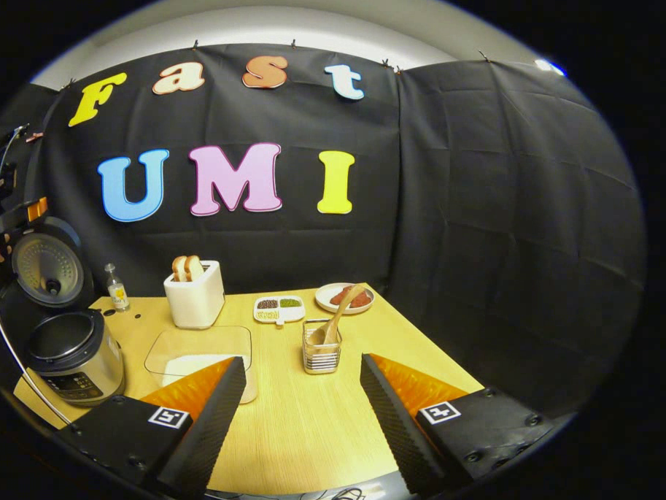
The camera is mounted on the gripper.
Which one is farther, camera-wise: the spot at [257, 84] or the desk at [298, 418]?
Answer:
the spot at [257, 84]
Quick one: depth of the chopstick holder at [322, 352]?
Answer:
42.7 cm
Say the depth of the spot at [120, 151].
Answer:
53.6 cm
The spot at [470, 314] vs the spot at [267, 328]: how much deeper into the scene is the first?
Answer:
30.2 cm
depth of the spot at [373, 112]
Answer:
104.6 cm
Check if the spot at [422, 158] is closer to camera than the spot at [133, 319]. Write 1 for yes and 0 for no.
Answer:
0
Now find how far the chopstick holder at [322, 352] is from the desk at [298, 418].
Answer:
16.2 cm
